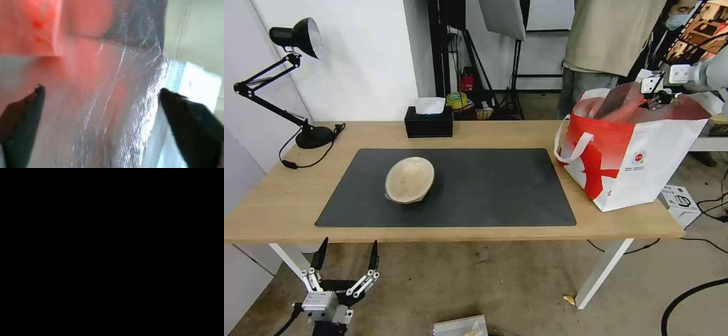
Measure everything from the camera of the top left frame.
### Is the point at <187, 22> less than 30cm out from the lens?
Nope

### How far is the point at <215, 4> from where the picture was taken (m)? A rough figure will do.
0.59m

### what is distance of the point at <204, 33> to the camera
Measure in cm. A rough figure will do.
57cm

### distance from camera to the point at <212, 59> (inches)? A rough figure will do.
22in

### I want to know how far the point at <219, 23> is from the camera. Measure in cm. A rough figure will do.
56cm

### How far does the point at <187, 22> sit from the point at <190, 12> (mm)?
30mm

